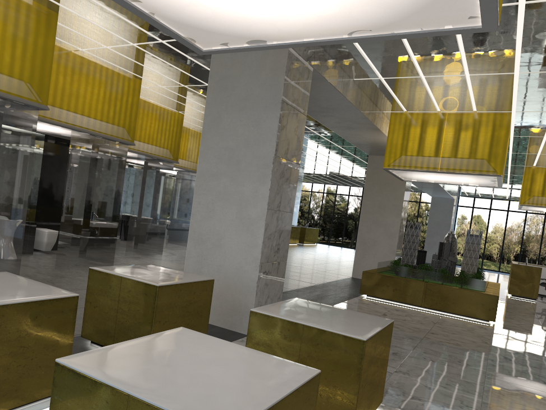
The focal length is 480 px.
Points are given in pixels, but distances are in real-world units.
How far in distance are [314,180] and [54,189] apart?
33.1 m

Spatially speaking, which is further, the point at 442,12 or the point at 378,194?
the point at 378,194

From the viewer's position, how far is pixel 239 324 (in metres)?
9.06

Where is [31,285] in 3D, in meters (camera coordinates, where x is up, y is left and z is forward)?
(-0.89, 2.60, 4.80)

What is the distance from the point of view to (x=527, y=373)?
9990 millimetres

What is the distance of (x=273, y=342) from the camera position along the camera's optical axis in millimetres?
5521

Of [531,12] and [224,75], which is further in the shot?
[224,75]

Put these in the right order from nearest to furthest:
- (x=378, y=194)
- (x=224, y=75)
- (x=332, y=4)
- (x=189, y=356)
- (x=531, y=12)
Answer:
1. (x=189, y=356)
2. (x=332, y=4)
3. (x=531, y=12)
4. (x=224, y=75)
5. (x=378, y=194)

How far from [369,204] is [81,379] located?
794 inches

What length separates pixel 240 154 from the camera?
9.29m

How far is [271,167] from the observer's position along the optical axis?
29.6ft

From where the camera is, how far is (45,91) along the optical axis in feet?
30.7

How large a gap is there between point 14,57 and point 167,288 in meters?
5.81

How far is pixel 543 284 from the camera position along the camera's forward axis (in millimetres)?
25641

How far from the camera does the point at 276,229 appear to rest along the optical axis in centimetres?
954

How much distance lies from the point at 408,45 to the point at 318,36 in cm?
587

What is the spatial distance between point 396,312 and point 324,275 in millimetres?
6952

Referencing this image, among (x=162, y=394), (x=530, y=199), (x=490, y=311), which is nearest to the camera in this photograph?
(x=162, y=394)

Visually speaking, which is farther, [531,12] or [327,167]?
[327,167]

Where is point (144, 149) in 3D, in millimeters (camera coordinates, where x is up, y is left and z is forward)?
(2080, 4767, 17476)

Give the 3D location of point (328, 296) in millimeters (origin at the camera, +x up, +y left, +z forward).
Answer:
(-2819, -1626, 15546)

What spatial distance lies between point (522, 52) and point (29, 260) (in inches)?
499

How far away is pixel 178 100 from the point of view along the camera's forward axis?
56.1ft
